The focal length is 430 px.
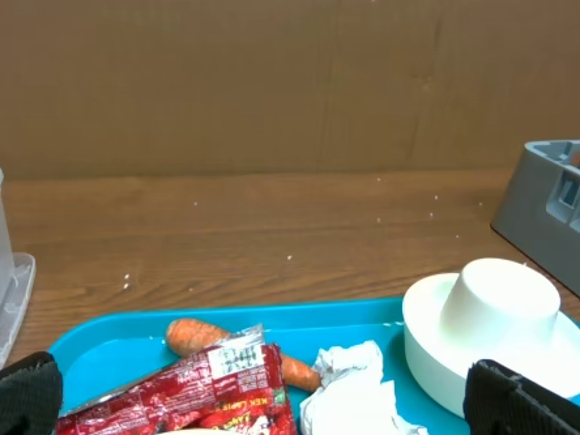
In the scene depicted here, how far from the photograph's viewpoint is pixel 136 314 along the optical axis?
1.069 ft

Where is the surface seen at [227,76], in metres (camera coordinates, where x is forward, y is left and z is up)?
(0.559, 0.082, 0.186)

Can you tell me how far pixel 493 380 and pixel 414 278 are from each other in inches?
13.86

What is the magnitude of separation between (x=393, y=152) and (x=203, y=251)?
359 millimetres

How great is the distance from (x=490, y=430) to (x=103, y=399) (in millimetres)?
214

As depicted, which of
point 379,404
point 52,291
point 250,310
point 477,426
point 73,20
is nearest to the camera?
point 477,426

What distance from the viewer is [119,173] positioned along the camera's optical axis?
58.9 cm

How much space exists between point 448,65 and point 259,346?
1.692ft

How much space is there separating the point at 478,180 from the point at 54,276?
588 millimetres

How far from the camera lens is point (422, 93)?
62.8 centimetres

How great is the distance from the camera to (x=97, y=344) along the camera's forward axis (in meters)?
0.31

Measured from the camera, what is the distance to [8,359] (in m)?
0.30

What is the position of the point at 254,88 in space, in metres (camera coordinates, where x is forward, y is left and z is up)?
(0.572, 0.049, 0.174)

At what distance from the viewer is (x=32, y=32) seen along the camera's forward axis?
48.7cm

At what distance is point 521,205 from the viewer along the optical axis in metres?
0.49

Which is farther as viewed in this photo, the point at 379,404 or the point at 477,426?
the point at 379,404

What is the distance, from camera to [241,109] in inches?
22.92

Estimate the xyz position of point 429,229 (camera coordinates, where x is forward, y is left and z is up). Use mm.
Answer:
(518, -166, -14)

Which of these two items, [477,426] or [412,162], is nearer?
[477,426]

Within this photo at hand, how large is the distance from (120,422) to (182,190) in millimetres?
377

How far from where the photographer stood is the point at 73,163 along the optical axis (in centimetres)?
57.0

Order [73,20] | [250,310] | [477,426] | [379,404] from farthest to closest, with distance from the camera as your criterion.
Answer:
[73,20]
[250,310]
[379,404]
[477,426]

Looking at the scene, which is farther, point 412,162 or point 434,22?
point 412,162
